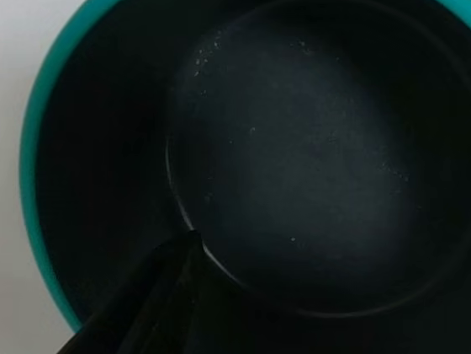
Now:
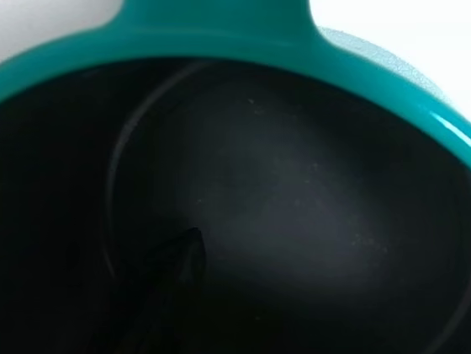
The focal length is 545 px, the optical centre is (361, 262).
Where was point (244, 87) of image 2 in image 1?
[298, 31]
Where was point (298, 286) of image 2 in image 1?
[330, 209]
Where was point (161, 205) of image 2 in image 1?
[220, 131]
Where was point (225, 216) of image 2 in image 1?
[273, 143]
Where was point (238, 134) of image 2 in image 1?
[290, 72]
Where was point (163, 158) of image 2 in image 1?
[226, 90]
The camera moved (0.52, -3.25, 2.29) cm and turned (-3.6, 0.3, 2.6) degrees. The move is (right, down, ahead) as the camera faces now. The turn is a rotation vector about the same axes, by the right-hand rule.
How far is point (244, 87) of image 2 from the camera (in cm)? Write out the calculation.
Same point in image 1: (298, 31)
Lens distortion: small
Corrected for the turn = (298, 31) rotated by (3.6, -0.3, -2.6) degrees = (282, -7)
Shift in y = -7 − 87 = -94 px
Pixels from centre = -7 − 262 = -269 px
Depth = (focal length × move down − pixels from centre × move ahead) ÷ shift = (545 × (-3.25) − (-269) × 2.29) ÷ (-94) = (-1771.25 − (-616.01)) ÷ (-94) = -1155.24 ÷ (-94) = 12.3 cm
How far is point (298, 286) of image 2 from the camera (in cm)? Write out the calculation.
Same point in image 1: (330, 209)
Lens distortion: small
Corrected for the turn = (330, 209) rotated by (3.6, -0.3, -2.6) degrees = (324, 176)
Shift in y = 176 − 286 = -110 px
Pixels from centre = 176 − 262 = -86 px
Depth = (focal length × move down − pixels from centre × move ahead) ÷ shift = (545 × (-3.25) − (-86) × 2.29) ÷ (-110) = (-1771.25 − (-196.94)) ÷ (-110) = -1574.31 ÷ (-110) = 14.3 cm
